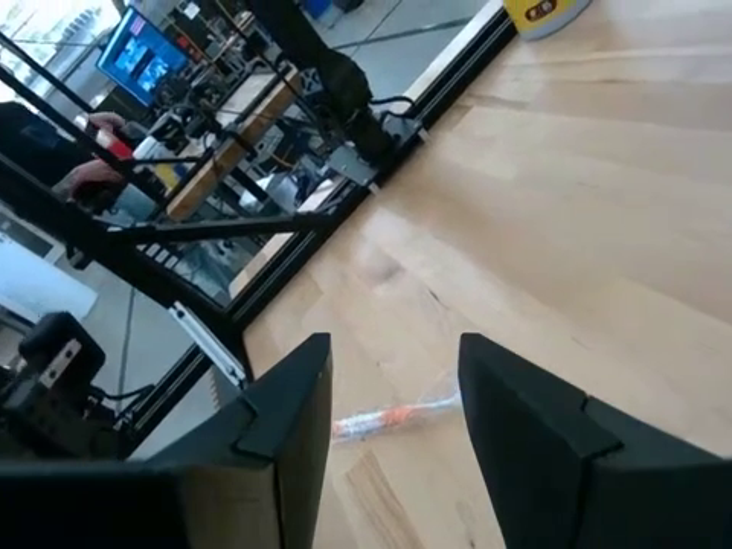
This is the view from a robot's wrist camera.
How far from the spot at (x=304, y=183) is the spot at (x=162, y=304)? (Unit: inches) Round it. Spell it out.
eighty-eight inches
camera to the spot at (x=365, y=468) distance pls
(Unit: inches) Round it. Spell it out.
sixteen inches
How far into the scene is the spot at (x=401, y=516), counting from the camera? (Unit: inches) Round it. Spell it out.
fourteen inches
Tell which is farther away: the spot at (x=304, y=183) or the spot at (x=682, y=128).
the spot at (x=304, y=183)
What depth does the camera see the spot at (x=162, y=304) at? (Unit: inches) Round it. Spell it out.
twenty-seven inches
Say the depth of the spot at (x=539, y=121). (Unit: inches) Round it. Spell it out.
twenty-two inches
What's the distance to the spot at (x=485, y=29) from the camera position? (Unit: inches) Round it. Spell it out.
thirty inches
